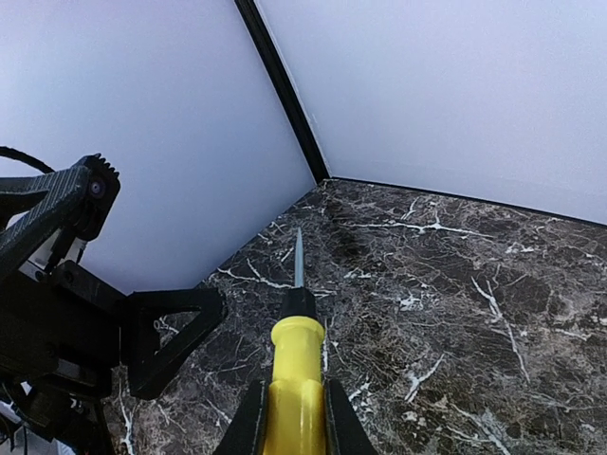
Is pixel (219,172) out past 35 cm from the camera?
Yes.

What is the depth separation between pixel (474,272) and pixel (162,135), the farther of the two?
About 20.0 cm.

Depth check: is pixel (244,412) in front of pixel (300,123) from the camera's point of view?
Yes.

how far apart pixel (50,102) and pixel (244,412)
About 63.2 cm.

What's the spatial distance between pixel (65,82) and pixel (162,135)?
About 22.7 cm.

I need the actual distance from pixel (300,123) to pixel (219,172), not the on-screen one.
About 24.0 cm.

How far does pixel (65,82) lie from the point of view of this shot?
About 45.3 cm.

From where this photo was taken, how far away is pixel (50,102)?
About 44.5 cm.

